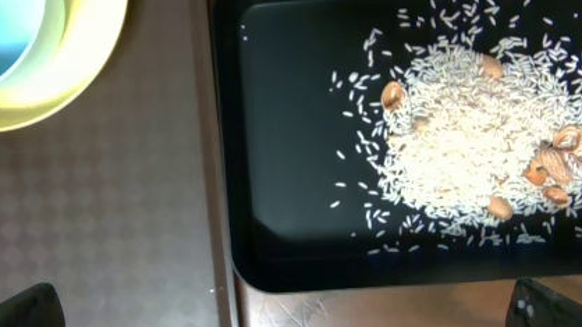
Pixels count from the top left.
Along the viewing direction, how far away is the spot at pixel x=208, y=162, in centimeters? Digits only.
29.2
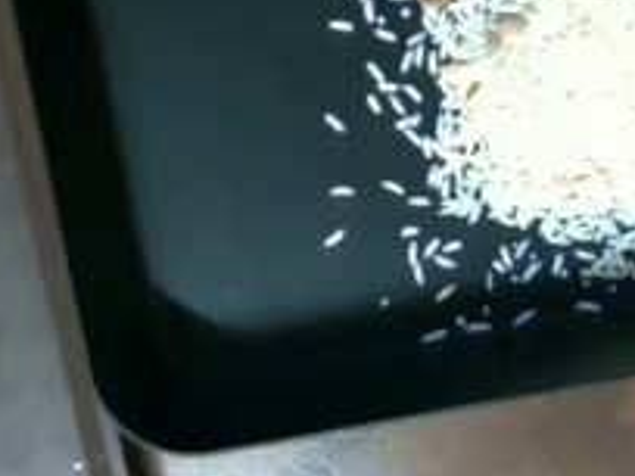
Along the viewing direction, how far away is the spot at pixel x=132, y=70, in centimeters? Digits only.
28.2
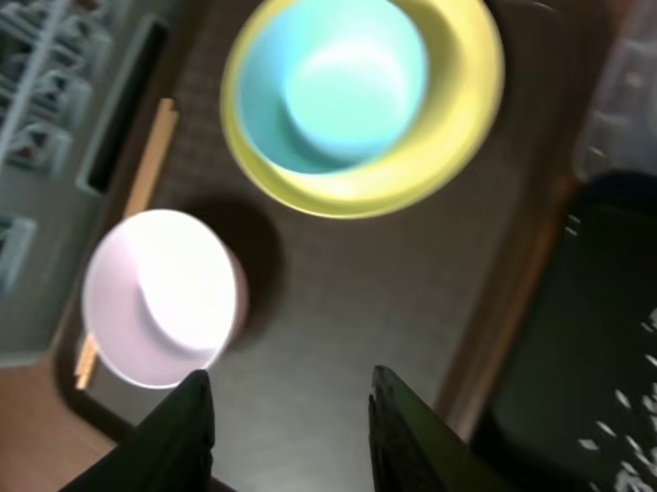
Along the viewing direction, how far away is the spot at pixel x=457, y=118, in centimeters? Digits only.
28.6
